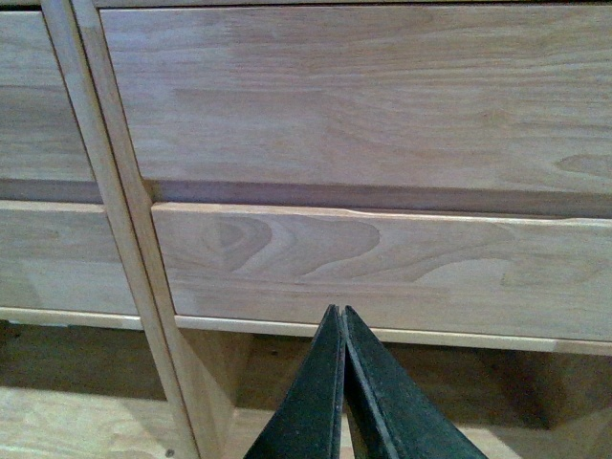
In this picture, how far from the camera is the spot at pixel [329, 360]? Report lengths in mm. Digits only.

76

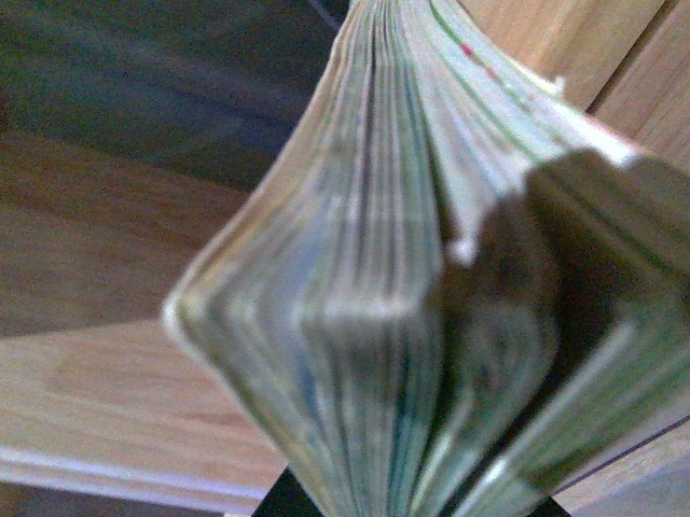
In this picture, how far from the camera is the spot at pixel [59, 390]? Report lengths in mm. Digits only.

259

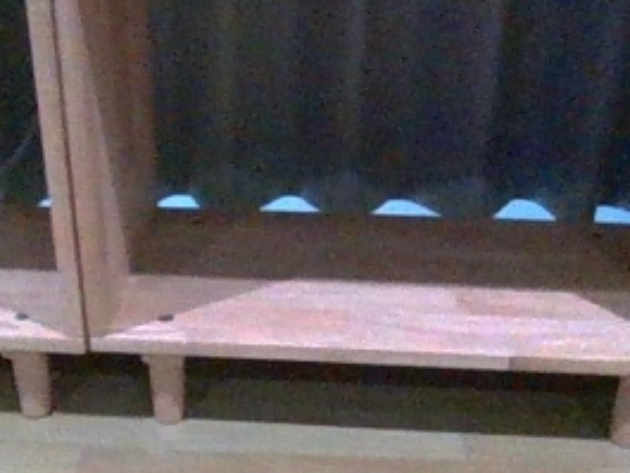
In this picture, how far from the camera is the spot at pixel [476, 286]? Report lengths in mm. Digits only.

1019

